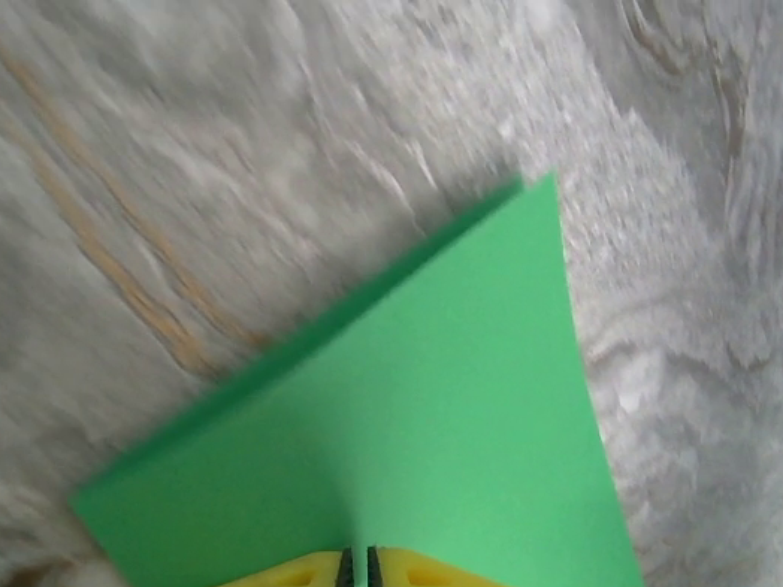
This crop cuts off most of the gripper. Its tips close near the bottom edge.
**From fingertips to the green sheet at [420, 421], what's the distance? [centimetres]**
2.8 cm

